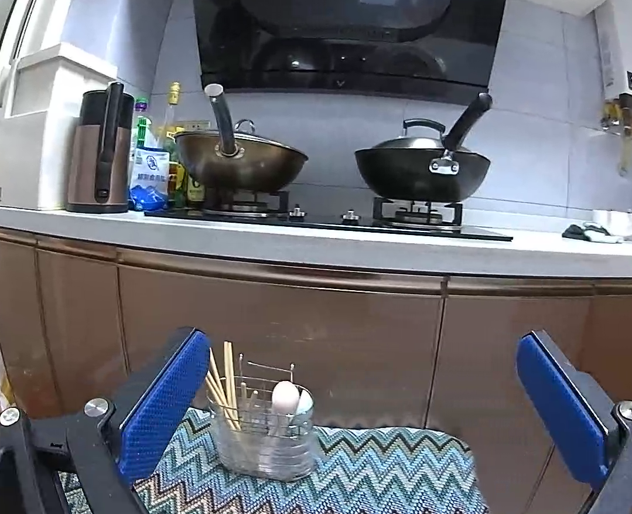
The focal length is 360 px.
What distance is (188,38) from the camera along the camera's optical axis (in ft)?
3.50

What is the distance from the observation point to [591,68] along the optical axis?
0.90 metres

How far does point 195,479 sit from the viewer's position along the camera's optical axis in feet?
1.41

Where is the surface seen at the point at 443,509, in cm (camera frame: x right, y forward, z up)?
(15.2, 37.1, -33.9)

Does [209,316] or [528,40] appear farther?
[528,40]

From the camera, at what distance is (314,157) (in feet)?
3.55

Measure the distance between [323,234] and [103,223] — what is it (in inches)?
15.83

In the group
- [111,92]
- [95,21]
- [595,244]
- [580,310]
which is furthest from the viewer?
[95,21]

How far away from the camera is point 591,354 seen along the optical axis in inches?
20.54

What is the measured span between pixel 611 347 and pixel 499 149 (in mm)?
728

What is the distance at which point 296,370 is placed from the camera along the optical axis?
578mm

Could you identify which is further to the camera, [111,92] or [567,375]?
[111,92]

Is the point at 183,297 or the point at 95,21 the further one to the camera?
the point at 95,21

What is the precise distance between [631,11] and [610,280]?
112.2 cm

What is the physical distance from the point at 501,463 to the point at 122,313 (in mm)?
792

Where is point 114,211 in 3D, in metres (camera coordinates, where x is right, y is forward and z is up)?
(-0.426, 0.670, 0.085)

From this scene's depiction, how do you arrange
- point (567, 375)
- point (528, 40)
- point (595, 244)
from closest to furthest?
point (567, 375) → point (595, 244) → point (528, 40)

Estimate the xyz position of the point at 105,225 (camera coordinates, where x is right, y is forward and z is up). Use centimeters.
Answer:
(-38.4, 57.4, 4.7)

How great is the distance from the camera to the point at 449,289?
529 millimetres

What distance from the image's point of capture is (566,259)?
0.49 m

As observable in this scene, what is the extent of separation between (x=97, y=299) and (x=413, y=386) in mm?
601

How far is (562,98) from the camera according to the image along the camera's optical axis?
37.10 inches

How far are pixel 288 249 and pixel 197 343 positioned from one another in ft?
1.38
